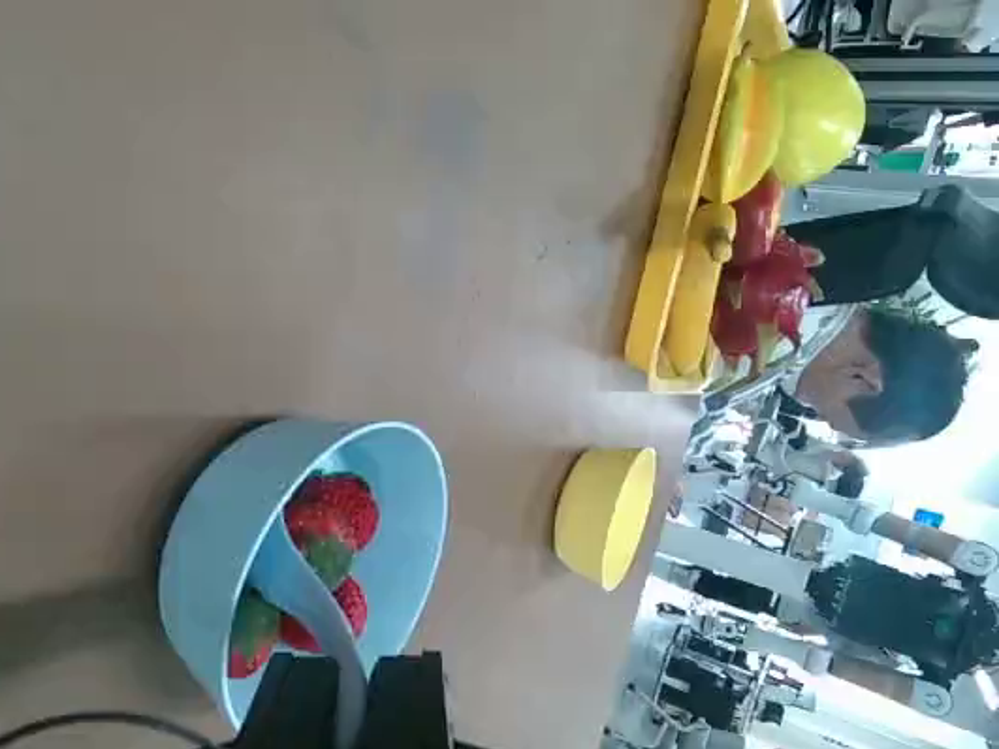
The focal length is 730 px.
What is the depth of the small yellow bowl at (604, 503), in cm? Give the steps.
Actual size ≈ 10.0 cm
Edge pixels: (583, 575), (620, 448)
Size in the image = √((620 - 583)² + (575 - 448)²) = 132 px
Distance = focal length · actual size / size in the image = 730 · 10.0 / 132 = 55.3 cm
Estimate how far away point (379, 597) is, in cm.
30.3
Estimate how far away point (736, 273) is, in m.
0.653
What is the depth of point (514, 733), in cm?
64.0
